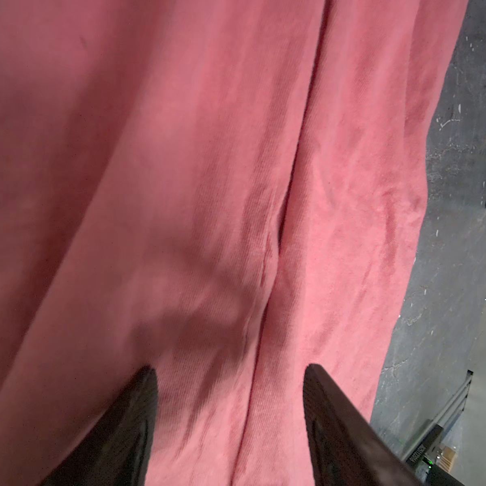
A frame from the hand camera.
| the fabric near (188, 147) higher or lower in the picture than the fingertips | Higher |
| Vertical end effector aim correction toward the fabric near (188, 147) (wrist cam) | Up |
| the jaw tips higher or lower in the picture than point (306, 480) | Higher |
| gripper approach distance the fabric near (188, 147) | 2.5 centimetres |
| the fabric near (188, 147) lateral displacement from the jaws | 1.2 centimetres left |
